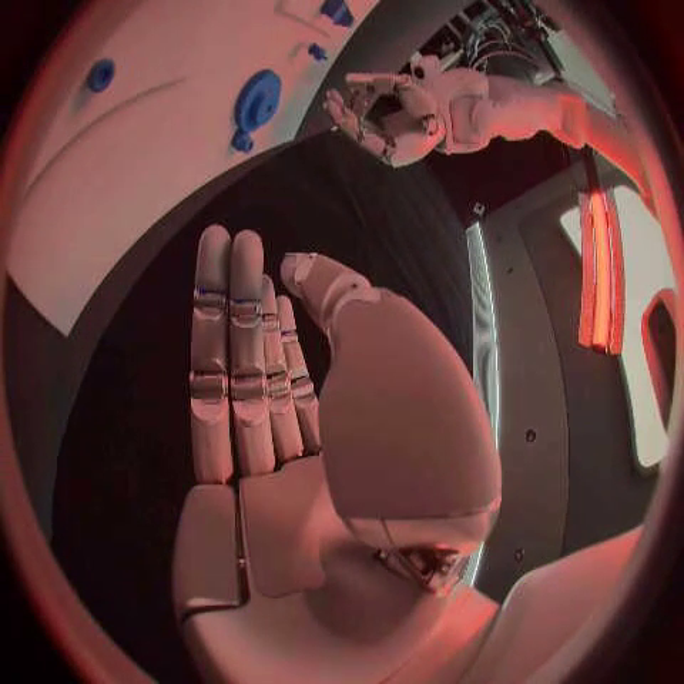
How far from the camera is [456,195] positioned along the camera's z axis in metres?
2.16

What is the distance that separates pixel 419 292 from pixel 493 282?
153.9 cm

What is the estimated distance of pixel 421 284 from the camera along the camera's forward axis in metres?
1.15

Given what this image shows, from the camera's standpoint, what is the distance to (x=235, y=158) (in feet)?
0.61

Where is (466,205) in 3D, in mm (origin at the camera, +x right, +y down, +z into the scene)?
(1879, -1589, 2182)

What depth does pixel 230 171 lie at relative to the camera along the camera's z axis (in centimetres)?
19.6

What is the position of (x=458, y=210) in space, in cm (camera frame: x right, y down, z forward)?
(177.6, -155.8, 227.7)

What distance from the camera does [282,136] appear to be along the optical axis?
0.24m

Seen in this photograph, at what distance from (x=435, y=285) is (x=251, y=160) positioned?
1.37 meters

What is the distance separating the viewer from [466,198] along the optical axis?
2.12m

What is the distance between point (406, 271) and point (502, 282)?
1.63 m

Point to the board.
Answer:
(128, 187)

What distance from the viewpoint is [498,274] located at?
70.03 inches

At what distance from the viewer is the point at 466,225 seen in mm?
2367
